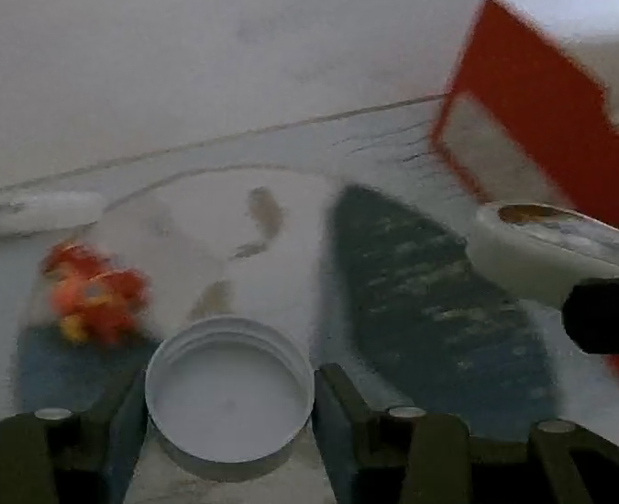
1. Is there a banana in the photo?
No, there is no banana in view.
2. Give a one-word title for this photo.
Gripping
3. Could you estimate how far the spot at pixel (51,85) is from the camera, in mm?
378 mm
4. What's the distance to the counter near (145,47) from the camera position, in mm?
424 mm
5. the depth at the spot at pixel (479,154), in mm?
386 mm
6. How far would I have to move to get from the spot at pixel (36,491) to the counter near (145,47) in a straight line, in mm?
388 mm
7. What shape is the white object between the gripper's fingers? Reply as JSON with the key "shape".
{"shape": "round"}
